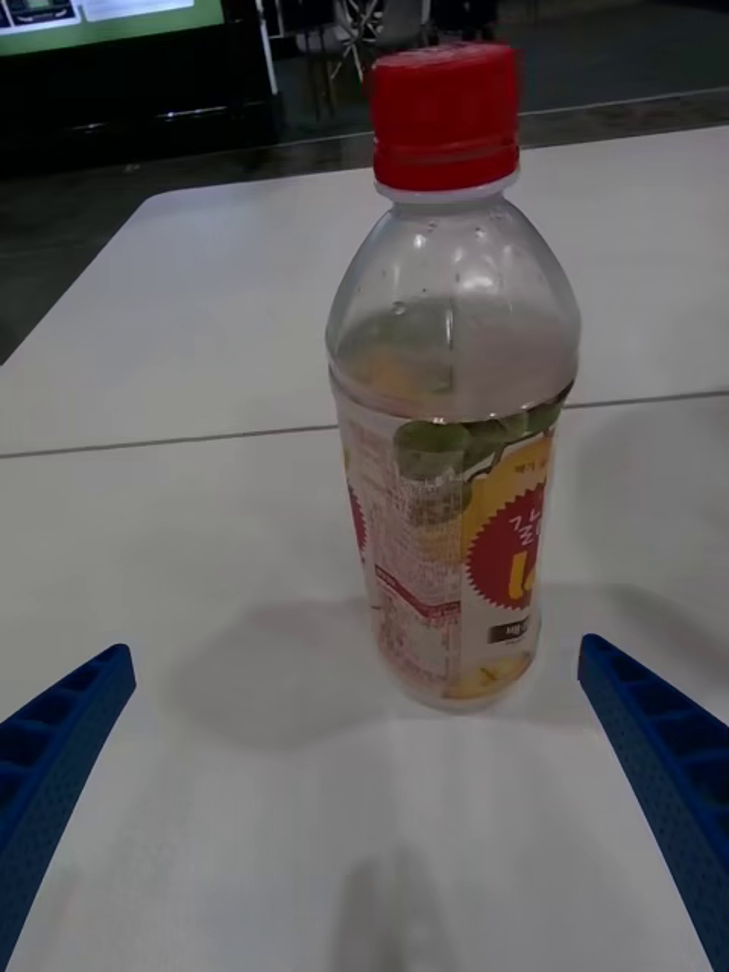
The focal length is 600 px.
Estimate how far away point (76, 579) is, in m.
0.312
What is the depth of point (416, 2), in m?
3.590
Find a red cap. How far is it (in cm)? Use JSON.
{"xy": [447, 119], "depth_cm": 11.8}
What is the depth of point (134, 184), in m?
3.418
